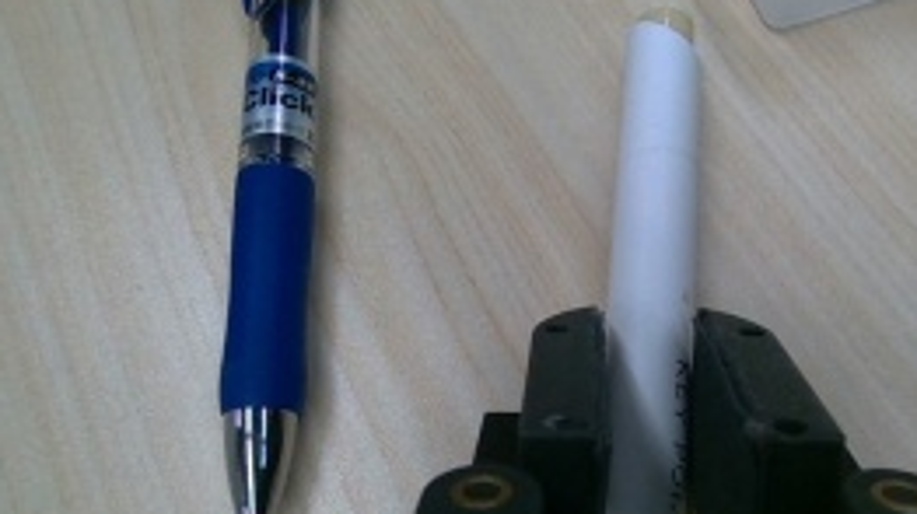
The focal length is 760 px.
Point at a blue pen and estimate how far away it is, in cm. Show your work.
Position in the image: (264, 365)
Opposite edges: (236, 210), (313, 214)
Apparent size = sqrt((313 - 236)**2 + (214 - 210)**2) = 77 px
True size ~ 1.1 cm
Distance = focal length * true size / apparent size = 760 * 1.1 / 77 = 10.9 cm
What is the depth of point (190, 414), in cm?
11.5
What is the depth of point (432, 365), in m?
0.117
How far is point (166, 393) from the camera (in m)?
0.116
